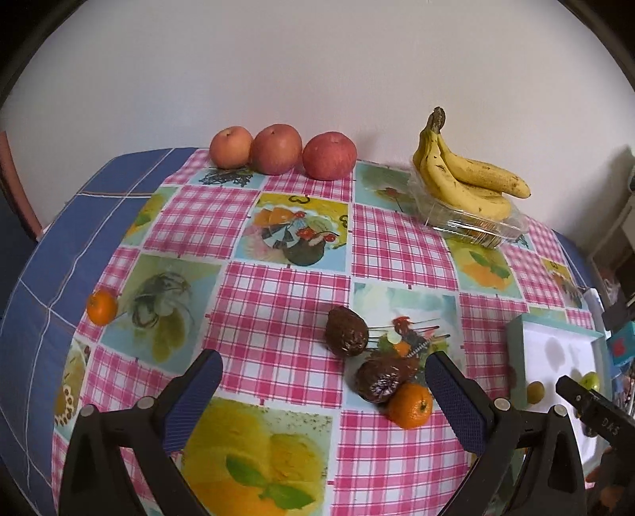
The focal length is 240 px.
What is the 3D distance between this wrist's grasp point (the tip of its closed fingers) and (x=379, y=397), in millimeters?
71

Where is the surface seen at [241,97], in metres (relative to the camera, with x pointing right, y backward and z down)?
(-0.134, -0.311, -0.307)

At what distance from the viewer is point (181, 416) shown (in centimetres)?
6.5

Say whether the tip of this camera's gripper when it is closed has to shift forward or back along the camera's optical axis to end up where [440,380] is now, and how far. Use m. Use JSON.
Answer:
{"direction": "back", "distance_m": 0.043}

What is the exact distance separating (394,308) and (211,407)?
18.4 centimetres

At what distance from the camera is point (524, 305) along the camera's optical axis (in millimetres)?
235

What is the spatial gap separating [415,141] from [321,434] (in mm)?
431

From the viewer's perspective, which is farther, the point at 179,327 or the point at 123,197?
the point at 123,197

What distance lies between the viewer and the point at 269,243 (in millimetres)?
249

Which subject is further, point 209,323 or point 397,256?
point 397,256

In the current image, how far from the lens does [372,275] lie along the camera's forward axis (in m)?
0.240

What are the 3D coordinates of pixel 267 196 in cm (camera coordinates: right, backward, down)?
(-7.0, -29.7, -10.7)

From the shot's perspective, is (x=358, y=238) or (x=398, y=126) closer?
(x=358, y=238)

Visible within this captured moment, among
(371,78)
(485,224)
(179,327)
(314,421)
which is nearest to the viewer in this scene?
(314,421)

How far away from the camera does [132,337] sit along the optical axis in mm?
175

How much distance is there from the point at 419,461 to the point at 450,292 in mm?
172

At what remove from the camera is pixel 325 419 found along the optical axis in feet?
0.540

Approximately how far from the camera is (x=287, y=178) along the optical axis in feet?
1.091

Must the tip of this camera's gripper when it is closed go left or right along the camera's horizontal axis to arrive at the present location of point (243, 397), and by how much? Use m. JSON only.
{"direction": "left", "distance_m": 0.060}

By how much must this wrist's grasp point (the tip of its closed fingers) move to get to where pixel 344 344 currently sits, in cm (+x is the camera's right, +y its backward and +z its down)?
(1.7, -4.4, 1.3)

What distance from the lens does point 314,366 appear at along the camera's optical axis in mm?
188

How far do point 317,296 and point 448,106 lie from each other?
367 mm

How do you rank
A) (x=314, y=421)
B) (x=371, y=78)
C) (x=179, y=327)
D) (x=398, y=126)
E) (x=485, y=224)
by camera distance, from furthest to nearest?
(x=398, y=126) → (x=371, y=78) → (x=485, y=224) → (x=179, y=327) → (x=314, y=421)

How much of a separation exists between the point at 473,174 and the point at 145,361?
0.429 m

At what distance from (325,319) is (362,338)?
0.045 m

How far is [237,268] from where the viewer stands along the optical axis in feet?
0.756

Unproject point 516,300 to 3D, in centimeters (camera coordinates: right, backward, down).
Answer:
(25.2, -24.0, 2.7)
